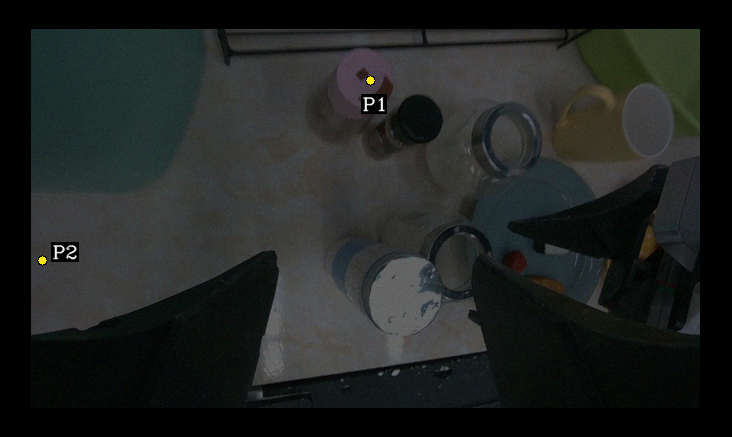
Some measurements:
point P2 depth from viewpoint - 287 mm
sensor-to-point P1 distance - 264 mm
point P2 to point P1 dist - 314 mm
